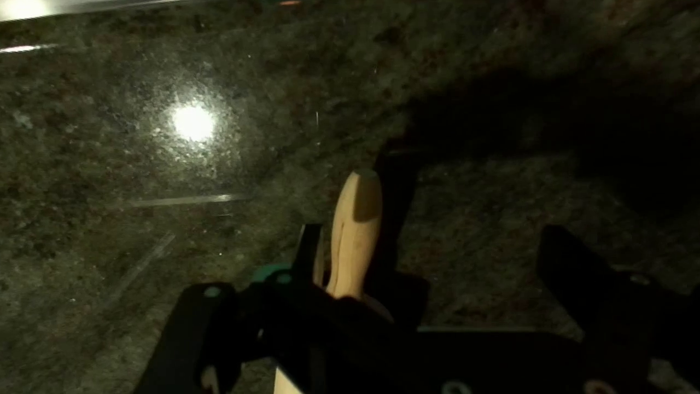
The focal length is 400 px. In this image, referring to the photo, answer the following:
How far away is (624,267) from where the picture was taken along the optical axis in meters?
0.24

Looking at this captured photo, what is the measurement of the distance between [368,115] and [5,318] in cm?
29.0

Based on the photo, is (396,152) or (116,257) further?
(116,257)

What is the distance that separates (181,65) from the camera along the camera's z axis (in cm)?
20.5

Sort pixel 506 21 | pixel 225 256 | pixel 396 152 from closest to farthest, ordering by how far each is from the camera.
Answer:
1. pixel 506 21
2. pixel 396 152
3. pixel 225 256

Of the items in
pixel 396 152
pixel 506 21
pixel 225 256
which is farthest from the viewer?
pixel 225 256

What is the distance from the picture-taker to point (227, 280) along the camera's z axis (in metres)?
0.26

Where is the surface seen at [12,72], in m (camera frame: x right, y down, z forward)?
(-0.179, -0.066, 0.211)

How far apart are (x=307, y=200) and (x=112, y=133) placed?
0.370 feet

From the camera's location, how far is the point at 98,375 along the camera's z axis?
11.68 inches

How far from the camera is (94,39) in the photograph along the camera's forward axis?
20.3 cm

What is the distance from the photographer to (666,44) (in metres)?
0.19

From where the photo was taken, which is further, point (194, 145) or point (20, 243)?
point (20, 243)

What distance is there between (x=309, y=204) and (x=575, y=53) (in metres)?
0.16

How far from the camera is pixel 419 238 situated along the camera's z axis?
0.24 m

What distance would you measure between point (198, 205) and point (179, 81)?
7.0 cm

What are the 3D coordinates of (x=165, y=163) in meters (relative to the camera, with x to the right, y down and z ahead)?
(-0.106, -0.020, 0.227)

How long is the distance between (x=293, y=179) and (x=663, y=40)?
0.19 m

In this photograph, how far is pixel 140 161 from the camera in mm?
227

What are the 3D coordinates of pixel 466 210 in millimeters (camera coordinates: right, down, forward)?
(65, 7, 227)

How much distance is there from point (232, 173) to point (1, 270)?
0.18 metres

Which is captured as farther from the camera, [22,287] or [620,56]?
[22,287]

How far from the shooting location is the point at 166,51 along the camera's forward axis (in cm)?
20.2
